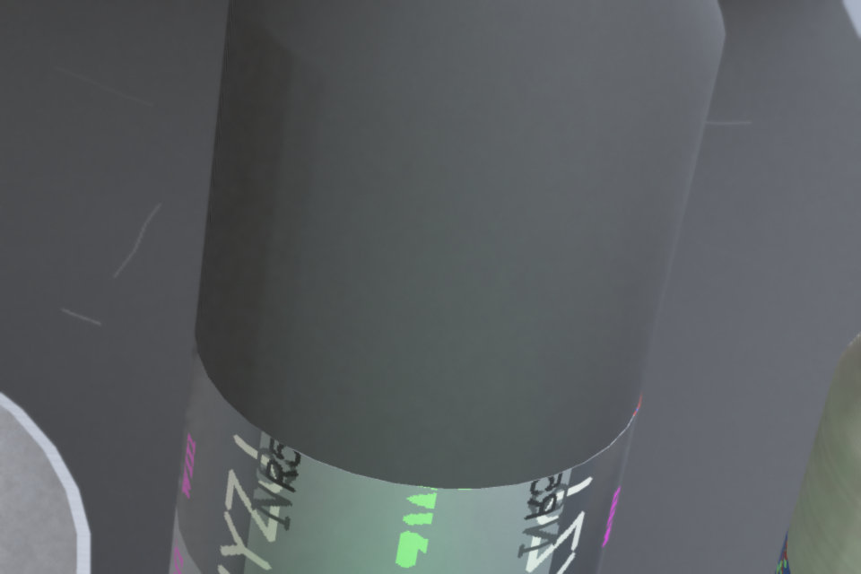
The surface at column 410, row 282 from the surface at column 718, row 474, distance? Give it in centimetres. Reply in plain English.
Answer:
roughly 31.4 cm
The surface at column 201, row 343 from the surface at column 424, row 30, distance? Give it in centimetres. Reply in plain English.
Answer:
roughly 9.4 cm
The surface at column 160, row 526 from the surface at column 441, row 84, distance? Give it in centimetres. Reply in plain English.
Answer:
roughly 28.9 cm
I'd like to know which is nearer the camera: the surface at column 424, row 30 or the surface at column 718, row 474. Reply in plain English.
Answer:
The surface at column 424, row 30, it seems.
